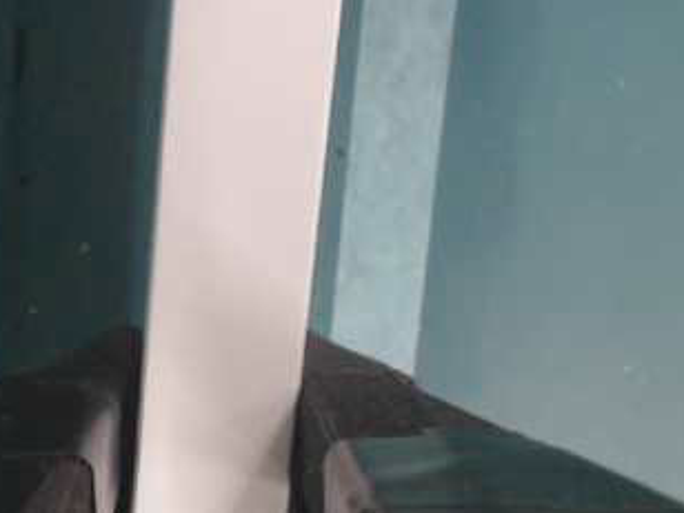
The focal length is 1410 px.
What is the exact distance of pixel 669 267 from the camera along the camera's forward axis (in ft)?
0.57

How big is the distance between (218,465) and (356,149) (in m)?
0.05

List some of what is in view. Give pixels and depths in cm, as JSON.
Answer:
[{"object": "board", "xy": [256, 112], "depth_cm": 11.8}]

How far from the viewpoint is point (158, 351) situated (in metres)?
0.12

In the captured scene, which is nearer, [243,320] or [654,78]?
[243,320]

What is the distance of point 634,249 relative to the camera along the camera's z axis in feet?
0.56

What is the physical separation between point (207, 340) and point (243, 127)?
0.02 meters

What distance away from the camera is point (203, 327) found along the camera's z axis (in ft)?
0.40

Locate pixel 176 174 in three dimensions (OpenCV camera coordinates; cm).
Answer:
(-1.4, -0.7, 11.8)

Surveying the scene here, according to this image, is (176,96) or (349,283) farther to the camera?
(349,283)

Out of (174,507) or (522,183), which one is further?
(522,183)

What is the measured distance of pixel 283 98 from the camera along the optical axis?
0.12 metres

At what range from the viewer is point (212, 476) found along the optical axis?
125 millimetres

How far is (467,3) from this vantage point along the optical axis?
0.527 ft

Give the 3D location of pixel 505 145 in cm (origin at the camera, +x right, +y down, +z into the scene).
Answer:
(1.9, -1.3, 16.7)

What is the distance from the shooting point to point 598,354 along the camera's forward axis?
6.90 inches

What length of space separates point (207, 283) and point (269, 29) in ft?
0.07

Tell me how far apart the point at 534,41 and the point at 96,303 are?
5.8cm
